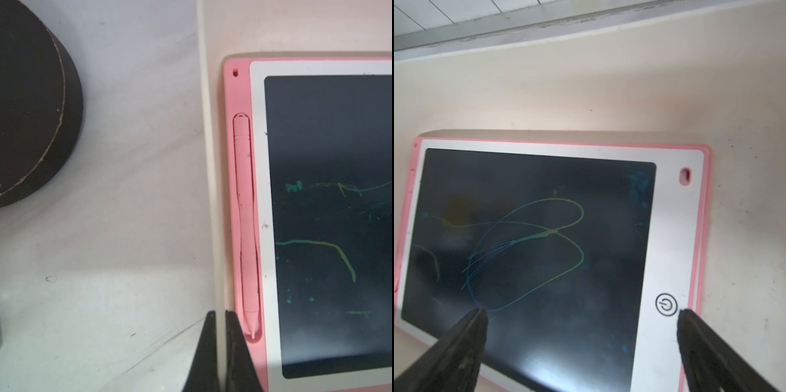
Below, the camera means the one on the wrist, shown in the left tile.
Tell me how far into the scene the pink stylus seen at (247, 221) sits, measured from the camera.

Close to 11.7 cm.

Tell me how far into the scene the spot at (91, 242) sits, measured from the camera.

Close to 14.0 cm.

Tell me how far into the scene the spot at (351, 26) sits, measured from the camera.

Close to 12.5 cm.

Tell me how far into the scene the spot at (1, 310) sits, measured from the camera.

Close to 13.9 cm.

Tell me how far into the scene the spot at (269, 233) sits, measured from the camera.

Close to 11.7 cm.

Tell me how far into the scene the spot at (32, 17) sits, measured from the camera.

Close to 12.8 cm.

